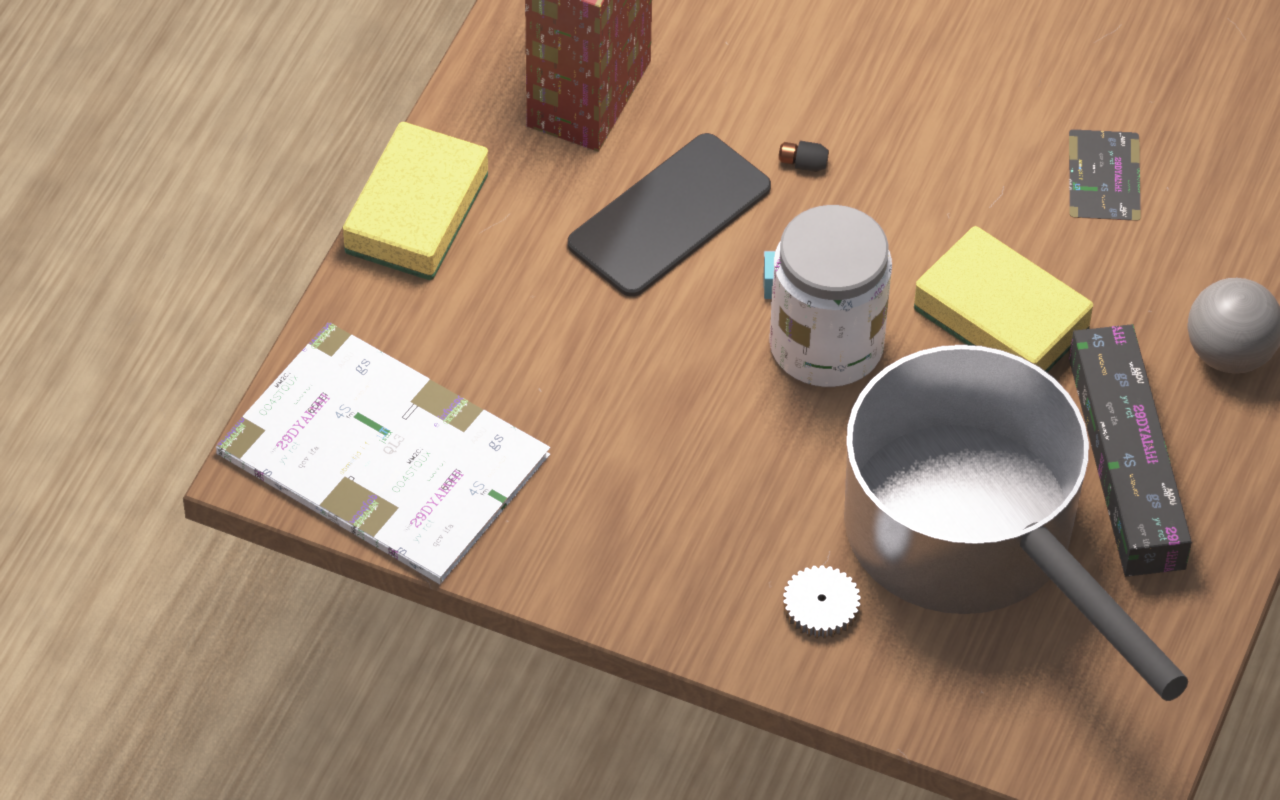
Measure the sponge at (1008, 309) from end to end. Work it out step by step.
Real size ≈ 11.9 cm
Edges: (936, 262), (1069, 349)
Size in the image = √((1069 − 936)² + (349 − 262)²) = 159 px
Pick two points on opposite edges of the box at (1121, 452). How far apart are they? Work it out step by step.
Real size ≈ 5.1 cm
Edges: (1095, 459), (1164, 441)
Size in the image = √((1164 − 1095)² + (459 − 441)²) = 71 px
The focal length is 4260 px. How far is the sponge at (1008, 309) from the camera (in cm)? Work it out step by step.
Distance from the camera = focal length × real size / size in the image = 4260 × 11.9 / 159 = 318.8 cm
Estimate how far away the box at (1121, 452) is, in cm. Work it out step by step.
Distance from the camera = focal length × real size / size in the image = 4260 × 5.1 / 71 = 306.0 cm
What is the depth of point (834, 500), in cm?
308.6
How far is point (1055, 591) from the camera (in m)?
3.04
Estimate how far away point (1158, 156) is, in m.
3.28
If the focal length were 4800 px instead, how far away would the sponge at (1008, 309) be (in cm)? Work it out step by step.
Distance from the camera = focal length × real size / size in the image = 4800 × 11.9 / 159 = 359.2 cm
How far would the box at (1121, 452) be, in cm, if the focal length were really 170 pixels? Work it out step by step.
Distance from the camera = focal length × real size / size in the image = 170 × 5.1 / 71 = 12.2 cm
